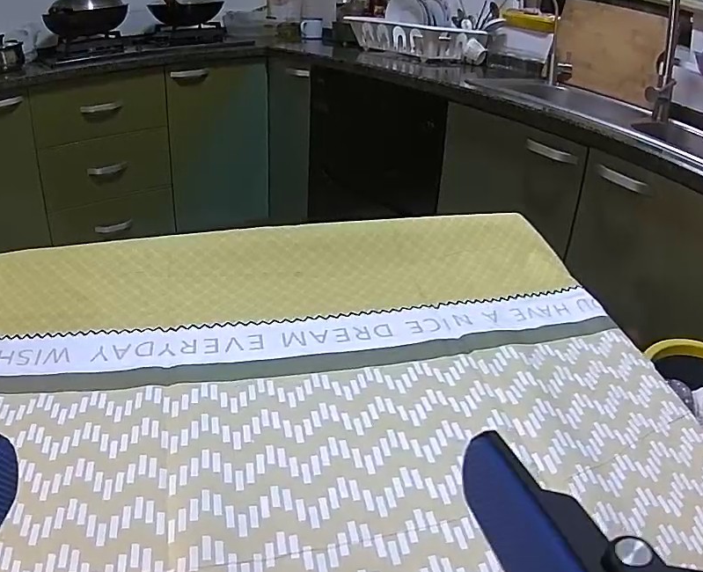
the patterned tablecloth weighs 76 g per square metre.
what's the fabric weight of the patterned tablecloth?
76 g per square metre
What distance is the tabletop @ (245, 504) from the camera at?
295 millimetres
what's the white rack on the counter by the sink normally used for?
it's used for holding washed dishes while they dry.
How far off is the surface at (492, 294) from whoever took this picture?
533 millimetres
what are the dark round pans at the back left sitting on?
the gas stove
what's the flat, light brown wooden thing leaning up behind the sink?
a cutting board
What's the z-distance of the surface at (461, 437) from the camera?
362 millimetres
